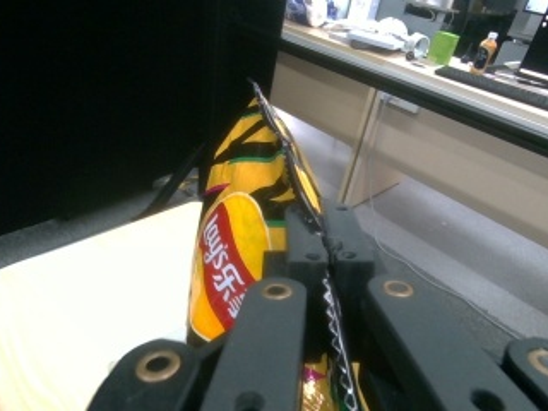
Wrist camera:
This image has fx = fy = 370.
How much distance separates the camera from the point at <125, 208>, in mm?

The depth is 1627 millimeters.

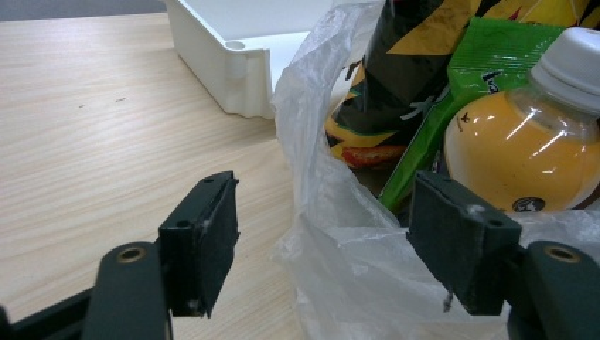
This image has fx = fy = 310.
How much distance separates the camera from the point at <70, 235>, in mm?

The depth is 196 millimeters.

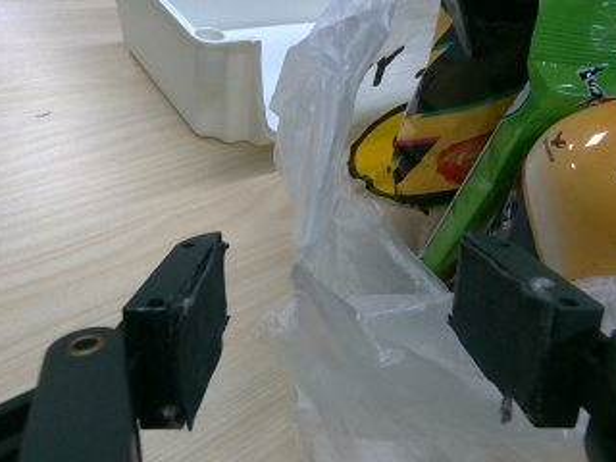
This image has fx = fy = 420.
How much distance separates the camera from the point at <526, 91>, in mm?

The depth is 140 millimeters.

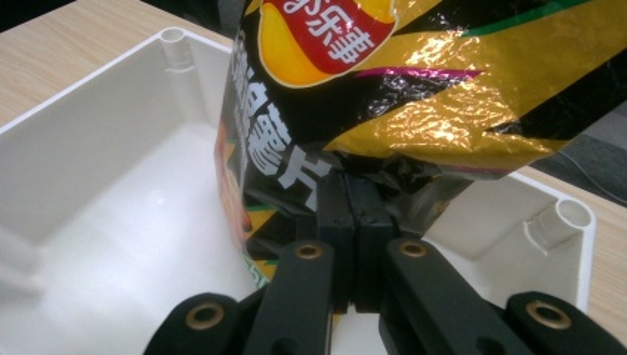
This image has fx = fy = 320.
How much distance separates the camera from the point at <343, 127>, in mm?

The depth is 85 millimeters.

